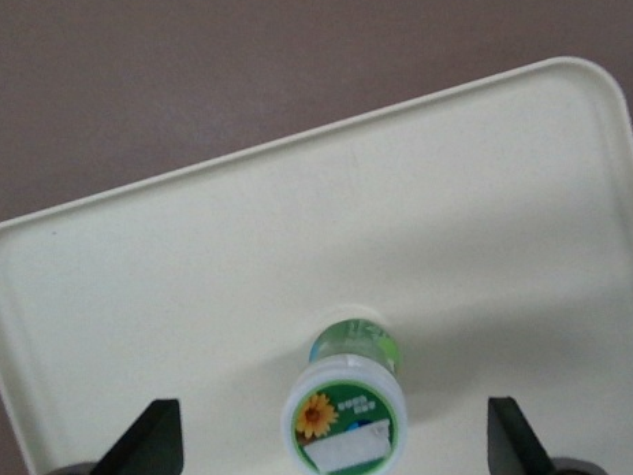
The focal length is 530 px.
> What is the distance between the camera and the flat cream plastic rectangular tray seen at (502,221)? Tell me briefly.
Depth: 0.296 meters.
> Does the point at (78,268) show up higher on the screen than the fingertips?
Yes.
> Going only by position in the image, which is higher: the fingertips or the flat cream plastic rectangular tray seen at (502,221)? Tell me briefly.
The flat cream plastic rectangular tray seen at (502,221) is higher in the image.
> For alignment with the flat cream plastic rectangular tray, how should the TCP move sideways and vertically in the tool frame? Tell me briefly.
Correction is 0.083 meters right and 0.035 meters up.
